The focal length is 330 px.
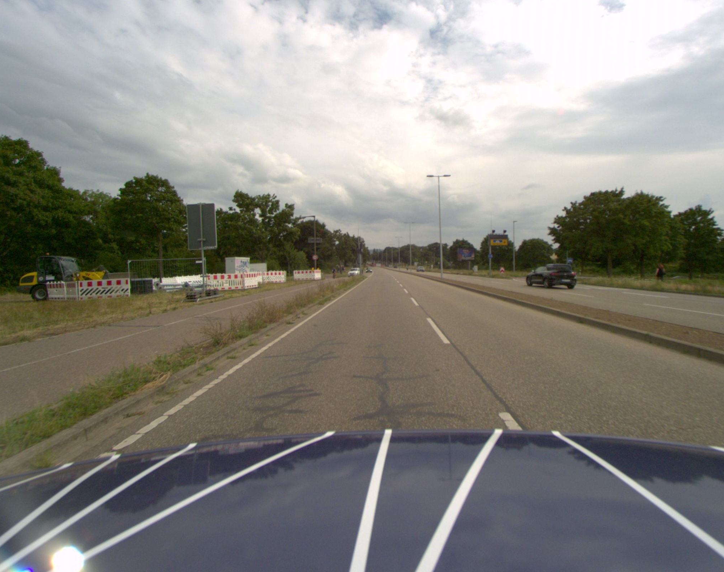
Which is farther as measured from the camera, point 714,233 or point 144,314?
point 714,233

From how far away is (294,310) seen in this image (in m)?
11.6

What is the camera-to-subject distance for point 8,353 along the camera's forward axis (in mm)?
7082

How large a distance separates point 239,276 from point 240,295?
2.83m

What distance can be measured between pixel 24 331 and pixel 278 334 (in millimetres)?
6274

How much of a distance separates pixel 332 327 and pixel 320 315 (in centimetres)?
247

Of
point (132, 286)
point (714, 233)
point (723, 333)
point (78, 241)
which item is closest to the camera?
point (723, 333)

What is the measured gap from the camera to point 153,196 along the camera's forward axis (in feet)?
113

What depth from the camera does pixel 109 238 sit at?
45.9m

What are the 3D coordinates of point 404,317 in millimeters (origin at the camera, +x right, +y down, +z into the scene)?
(1422, 1010, 10630)

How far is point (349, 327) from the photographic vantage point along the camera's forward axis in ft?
29.6

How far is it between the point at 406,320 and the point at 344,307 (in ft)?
13.1

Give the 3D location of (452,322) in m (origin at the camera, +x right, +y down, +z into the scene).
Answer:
(2.71, 1.06, 9.50)

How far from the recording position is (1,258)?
3174cm

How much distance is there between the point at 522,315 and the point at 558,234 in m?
48.1

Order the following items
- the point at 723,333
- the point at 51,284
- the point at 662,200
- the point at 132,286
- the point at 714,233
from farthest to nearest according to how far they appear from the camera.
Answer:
the point at 714,233 → the point at 662,200 → the point at 51,284 → the point at 132,286 → the point at 723,333

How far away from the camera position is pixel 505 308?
11.9 meters

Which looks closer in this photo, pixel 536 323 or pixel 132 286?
pixel 536 323

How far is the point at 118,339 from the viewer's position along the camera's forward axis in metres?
7.90

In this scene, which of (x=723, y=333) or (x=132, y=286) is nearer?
(x=723, y=333)

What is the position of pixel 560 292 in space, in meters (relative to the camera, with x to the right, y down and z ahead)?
(11.99, 0.39, 18.66)

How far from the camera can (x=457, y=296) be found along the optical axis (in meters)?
16.9

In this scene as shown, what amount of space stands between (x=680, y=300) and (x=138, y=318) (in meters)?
23.5
